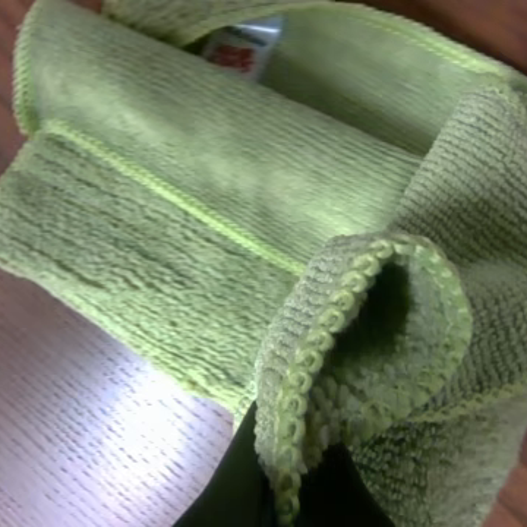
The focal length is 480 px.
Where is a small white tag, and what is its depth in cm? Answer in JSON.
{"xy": [240, 44], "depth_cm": 15.4}
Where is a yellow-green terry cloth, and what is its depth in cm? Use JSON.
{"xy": [378, 327], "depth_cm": 9.3}
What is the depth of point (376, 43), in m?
0.146
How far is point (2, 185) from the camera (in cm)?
16.9
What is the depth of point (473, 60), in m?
0.140
